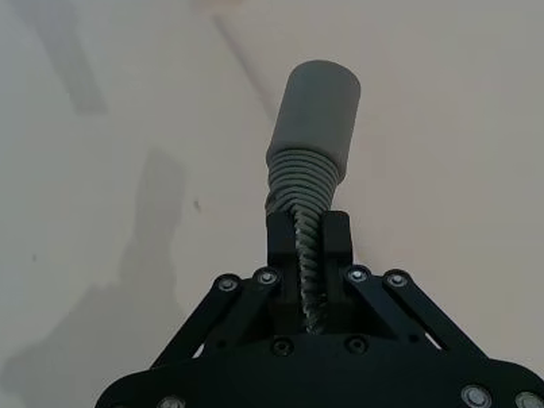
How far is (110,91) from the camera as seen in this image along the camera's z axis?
10.56 inches

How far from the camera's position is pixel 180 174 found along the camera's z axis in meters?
0.278

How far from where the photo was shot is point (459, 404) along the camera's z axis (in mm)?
106

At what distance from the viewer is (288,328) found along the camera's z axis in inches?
5.72

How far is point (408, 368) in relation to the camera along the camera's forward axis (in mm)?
113

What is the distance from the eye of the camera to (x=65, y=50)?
10.21 inches

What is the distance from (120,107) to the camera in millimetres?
271
